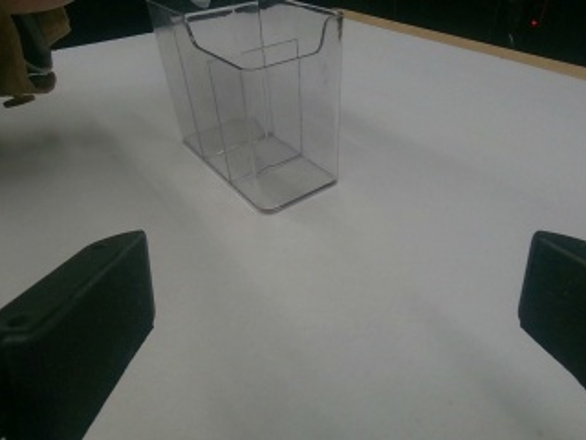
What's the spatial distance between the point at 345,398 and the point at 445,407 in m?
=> 0.037 m
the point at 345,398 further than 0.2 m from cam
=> no
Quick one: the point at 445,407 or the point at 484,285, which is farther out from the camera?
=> the point at 484,285
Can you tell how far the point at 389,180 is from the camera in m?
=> 0.264 m
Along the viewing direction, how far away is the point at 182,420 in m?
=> 0.145 m
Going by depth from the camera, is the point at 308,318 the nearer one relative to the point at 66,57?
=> yes
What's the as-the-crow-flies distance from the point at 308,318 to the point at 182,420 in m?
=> 0.066 m
